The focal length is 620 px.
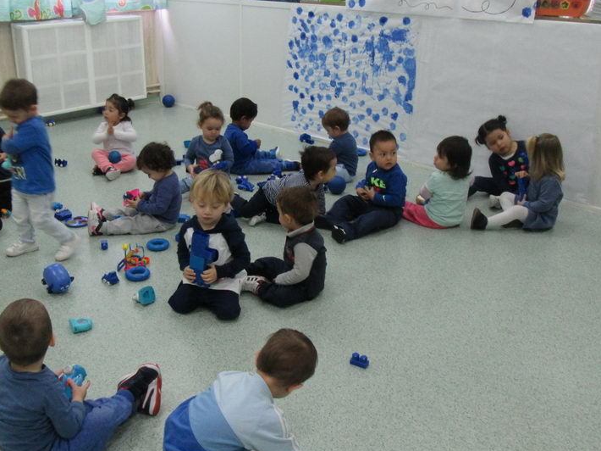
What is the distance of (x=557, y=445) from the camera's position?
83.5 inches

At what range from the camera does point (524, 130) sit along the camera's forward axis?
4.21m

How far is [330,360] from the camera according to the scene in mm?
2476

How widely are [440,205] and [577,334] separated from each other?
1206 millimetres

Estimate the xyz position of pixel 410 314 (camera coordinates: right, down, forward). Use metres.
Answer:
(0.49, 0.40, 2.83)

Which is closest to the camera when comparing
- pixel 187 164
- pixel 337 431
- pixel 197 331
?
pixel 337 431

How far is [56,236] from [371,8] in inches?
113

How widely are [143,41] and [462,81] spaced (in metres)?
3.35

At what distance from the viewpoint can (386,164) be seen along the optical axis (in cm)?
368

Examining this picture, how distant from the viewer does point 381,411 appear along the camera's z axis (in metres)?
2.22

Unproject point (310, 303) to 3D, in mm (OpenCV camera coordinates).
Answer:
(42, 356, 2888)

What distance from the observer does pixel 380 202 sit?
12.2 ft

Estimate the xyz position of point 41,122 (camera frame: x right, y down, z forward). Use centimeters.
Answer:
(-126, -50, 294)

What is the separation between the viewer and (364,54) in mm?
4799

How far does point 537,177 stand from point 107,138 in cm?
287

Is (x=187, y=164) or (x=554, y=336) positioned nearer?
(x=554, y=336)

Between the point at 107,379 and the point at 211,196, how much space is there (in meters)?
0.81

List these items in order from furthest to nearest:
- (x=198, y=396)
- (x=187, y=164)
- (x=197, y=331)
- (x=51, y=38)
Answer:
(x=51, y=38), (x=187, y=164), (x=197, y=331), (x=198, y=396)

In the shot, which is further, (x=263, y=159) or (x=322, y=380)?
(x=263, y=159)

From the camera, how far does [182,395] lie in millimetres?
2227

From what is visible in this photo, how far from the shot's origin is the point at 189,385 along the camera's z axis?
89.7 inches

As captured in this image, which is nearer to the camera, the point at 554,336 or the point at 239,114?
the point at 554,336

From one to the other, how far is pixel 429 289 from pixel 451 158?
920mm
